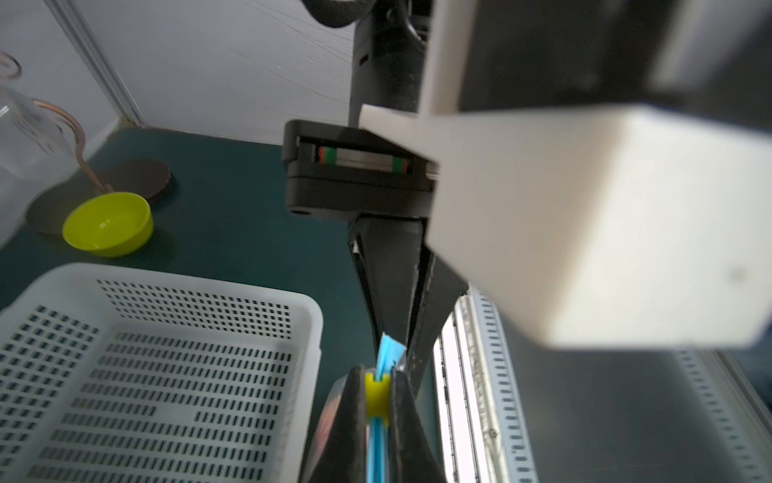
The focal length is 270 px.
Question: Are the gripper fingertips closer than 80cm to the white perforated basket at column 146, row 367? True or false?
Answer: True

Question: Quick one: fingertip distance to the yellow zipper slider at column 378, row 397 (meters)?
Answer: 0.007m

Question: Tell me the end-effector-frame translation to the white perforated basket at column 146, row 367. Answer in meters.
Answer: Left: 0.324m / down: 0.234m / forward: 0.191m

